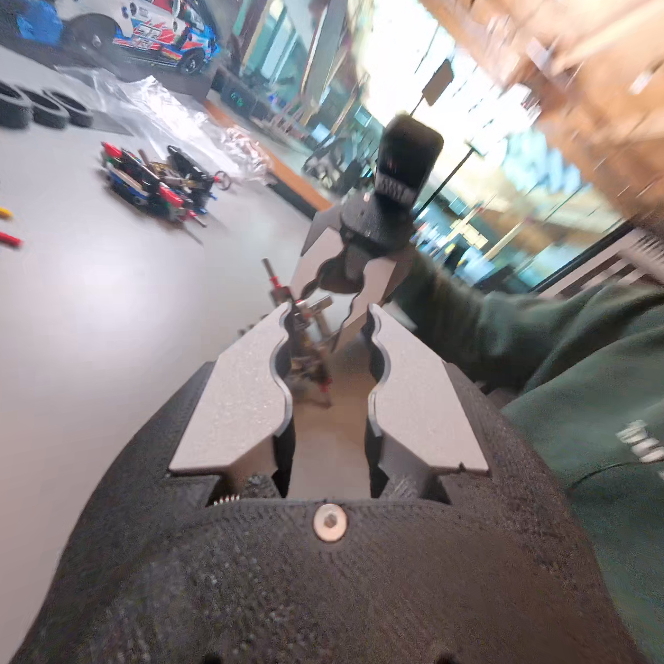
Input: quick check: the spot at pixel column 305, row 42 or the spot at pixel column 19, row 411 closer to cam?
(A) the spot at pixel column 19, row 411
(B) the spot at pixel column 305, row 42
Output: A
Input: I need to know: is the spot at pixel column 452, row 152 over 2.9 metres from the camera?
(A) No
(B) Yes
Output: B
Input: How far off is the spot at pixel column 180, row 17 from whoever took this picture?
(A) 0.43 metres
(B) 0.23 metres
Output: A
